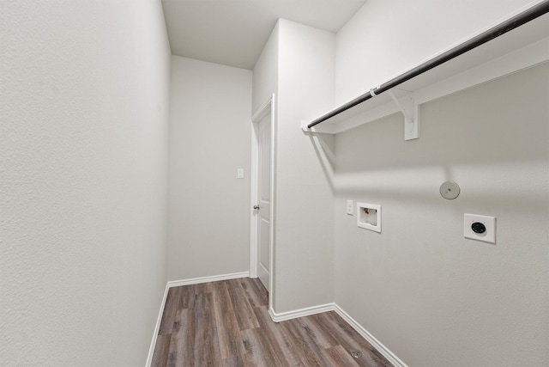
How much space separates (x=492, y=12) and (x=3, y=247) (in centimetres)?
172

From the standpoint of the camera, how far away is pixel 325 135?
2045mm

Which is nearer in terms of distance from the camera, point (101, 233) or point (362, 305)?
point (101, 233)

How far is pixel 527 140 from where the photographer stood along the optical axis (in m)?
0.89

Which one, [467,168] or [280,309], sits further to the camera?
[280,309]

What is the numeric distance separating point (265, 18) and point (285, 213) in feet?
5.53

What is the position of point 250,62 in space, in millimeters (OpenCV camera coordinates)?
(-276, -1416, 2662)

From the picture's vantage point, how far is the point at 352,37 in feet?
6.20

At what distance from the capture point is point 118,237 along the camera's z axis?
85cm

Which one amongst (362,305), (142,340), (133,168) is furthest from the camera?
(362,305)

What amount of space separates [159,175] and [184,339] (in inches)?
49.3

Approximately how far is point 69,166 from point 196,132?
2.22 m

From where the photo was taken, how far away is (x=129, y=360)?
0.97 m

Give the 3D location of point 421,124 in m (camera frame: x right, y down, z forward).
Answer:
(0.84, -0.34, 1.30)

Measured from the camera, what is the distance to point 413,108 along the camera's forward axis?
4.32 feet

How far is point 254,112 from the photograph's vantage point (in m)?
2.71

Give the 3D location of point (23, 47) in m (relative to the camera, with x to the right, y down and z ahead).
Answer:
(-0.40, -0.21, 0.36)

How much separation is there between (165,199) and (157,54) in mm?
1306

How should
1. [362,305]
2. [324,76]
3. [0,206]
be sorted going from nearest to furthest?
[0,206], [362,305], [324,76]

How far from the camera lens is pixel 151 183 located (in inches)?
59.5

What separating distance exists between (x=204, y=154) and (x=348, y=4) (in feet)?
6.42

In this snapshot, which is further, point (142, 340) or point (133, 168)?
point (142, 340)

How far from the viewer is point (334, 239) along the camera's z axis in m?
2.05
